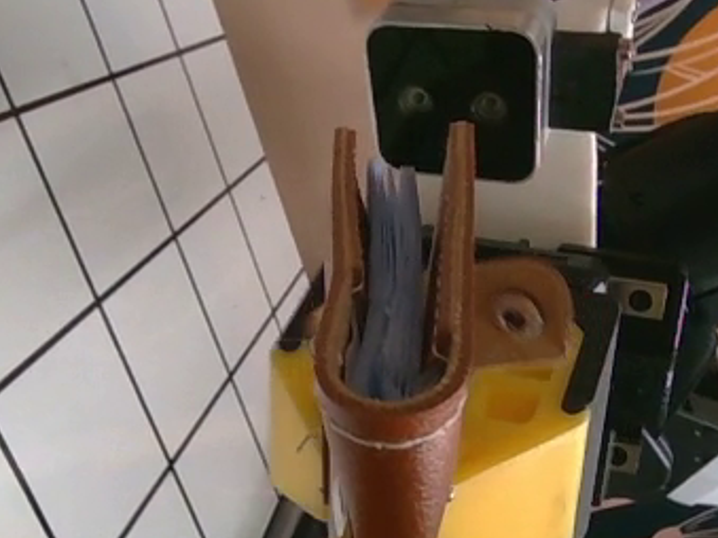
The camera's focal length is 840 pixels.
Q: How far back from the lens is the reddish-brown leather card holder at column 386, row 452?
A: It's roughly 69 millimeters from the lens.
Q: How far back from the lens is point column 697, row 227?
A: It's roughly 265 millimeters from the lens.
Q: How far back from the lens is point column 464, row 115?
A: It's roughly 201 millimeters from the lens.
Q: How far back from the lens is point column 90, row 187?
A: It's roughly 443 millimeters from the lens.
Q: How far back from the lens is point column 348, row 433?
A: It's roughly 69 millimeters from the lens.
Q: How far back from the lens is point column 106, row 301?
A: It's roughly 435 millimeters from the lens.
